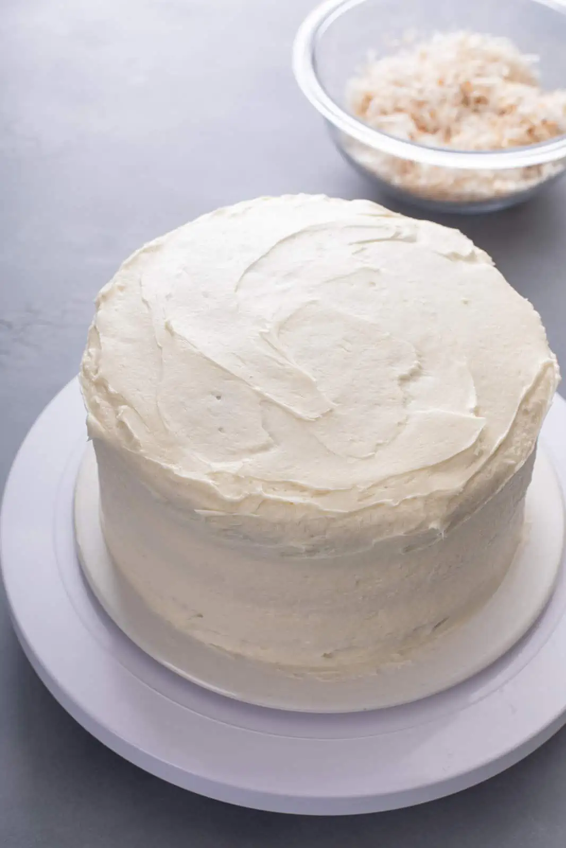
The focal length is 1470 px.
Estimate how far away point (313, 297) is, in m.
0.70
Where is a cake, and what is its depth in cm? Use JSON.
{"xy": [315, 429], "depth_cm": 65.2}
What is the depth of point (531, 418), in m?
0.68
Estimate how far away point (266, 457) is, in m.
0.65
